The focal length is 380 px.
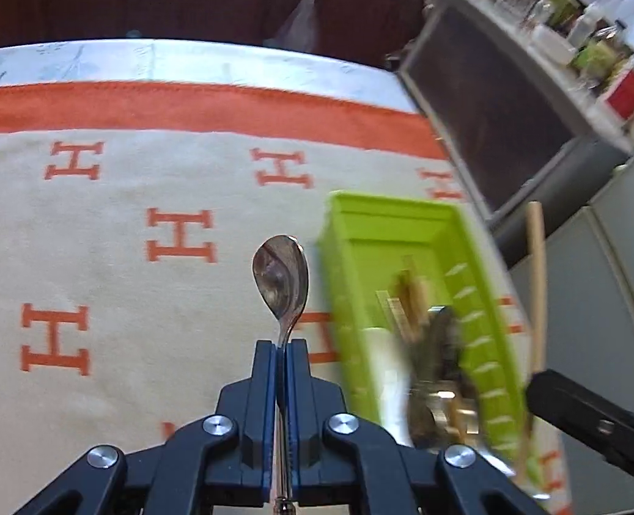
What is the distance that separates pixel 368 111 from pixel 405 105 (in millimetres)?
77

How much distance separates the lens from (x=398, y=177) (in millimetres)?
357

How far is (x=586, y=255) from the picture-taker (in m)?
0.539

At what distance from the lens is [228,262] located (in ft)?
0.820

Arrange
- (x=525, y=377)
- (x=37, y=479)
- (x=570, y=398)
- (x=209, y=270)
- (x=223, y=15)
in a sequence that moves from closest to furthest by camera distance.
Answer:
(x=570, y=398) < (x=37, y=479) < (x=209, y=270) < (x=525, y=377) < (x=223, y=15)

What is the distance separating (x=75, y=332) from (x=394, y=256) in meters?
0.238

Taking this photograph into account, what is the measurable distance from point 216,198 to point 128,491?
238 millimetres

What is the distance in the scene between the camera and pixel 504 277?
1.108ft

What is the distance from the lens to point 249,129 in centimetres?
32.6

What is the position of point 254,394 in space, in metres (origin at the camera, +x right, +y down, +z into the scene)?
(-0.016, 0.035, 0.091)

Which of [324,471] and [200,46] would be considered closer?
[324,471]

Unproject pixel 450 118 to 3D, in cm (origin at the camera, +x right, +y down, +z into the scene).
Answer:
(33.1, -33.4, 83.5)

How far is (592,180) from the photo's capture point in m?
0.568

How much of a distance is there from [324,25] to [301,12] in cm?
9.0

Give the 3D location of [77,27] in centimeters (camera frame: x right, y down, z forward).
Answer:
(-58.0, -57.3, 66.1)

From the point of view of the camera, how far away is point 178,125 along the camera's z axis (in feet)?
0.989

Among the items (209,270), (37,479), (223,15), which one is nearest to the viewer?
(37,479)

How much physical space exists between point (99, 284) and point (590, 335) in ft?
2.287

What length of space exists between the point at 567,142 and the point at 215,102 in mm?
597

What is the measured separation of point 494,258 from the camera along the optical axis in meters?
0.346

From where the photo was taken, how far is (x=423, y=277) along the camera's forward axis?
0.981ft

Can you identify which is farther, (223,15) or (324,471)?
(223,15)

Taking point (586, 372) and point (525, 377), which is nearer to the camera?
point (525, 377)
